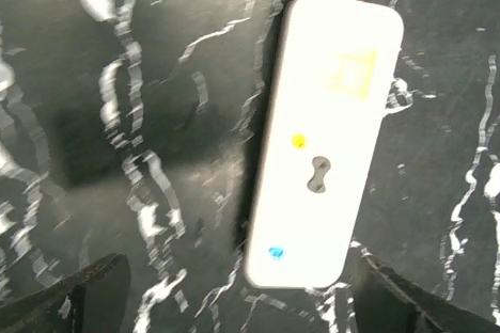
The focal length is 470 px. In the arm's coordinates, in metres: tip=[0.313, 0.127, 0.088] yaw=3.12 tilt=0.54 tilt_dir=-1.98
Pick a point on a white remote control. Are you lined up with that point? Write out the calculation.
White remote control: pixel (342, 31)
Going straight down, the gripper lands at: (206, 187)
Gap right in the image: about 0.055 m
Gap up in the image: about 0.070 m
Image right, in the arm's axes = (cos(yaw), sin(yaw)) = (cos(3.12), sin(3.12)) = (-1.000, 0.022)
Image up, in the arm's axes = (-sin(yaw), cos(yaw)) = (-0.022, -1.000)
Move = gap right * image right + gap up * image up = 0.055 * (-1.000, 0.022) + 0.070 * (-0.022, -1.000) = (-0.057, -0.069) m
New position = tip + move = (0.313, 0.127) + (-0.057, -0.069) = (0.256, 0.058) m
Distance to move = sqrt((-0.057)^2 + (-0.069)^2) = 0.089 m
Lined up (within 0.02 m)? 0.089 >= 0.02, so no
